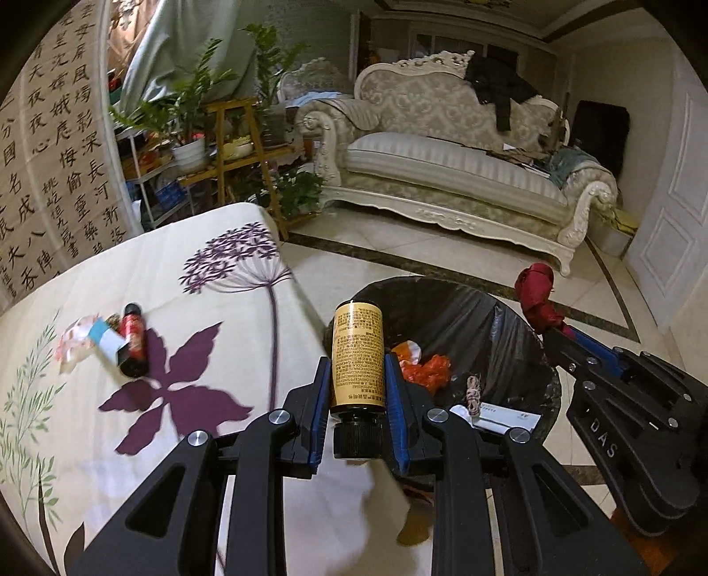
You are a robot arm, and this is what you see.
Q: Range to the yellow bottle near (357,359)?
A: 10.9 centimeters
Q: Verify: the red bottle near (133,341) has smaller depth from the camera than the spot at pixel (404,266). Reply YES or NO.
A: YES
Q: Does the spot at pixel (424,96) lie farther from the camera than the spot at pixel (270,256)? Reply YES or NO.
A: YES
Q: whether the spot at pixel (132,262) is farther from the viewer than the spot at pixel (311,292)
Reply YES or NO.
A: NO
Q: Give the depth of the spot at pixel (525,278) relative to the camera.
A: 15.2 centimeters
